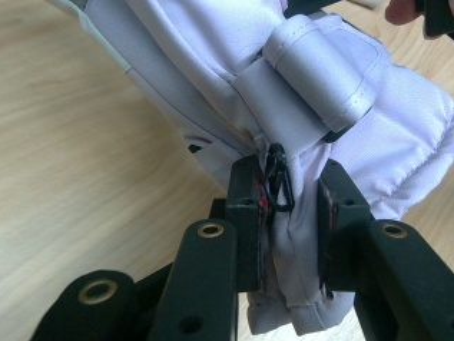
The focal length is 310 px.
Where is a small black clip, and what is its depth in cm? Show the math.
Position in the image: (277, 171)
Edge pixels: (270, 147), (282, 210)
Size in pixels = sqrt((282 - 270)**2 + (210 - 147)**2) = 64 px
Actual size ~ 1.8 cm
Depth = focal length * actual size / size in pixels = 310 * 1.8 / 64 = 8.7 cm
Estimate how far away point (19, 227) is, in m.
0.166
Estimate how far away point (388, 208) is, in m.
0.102
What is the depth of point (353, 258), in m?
0.079
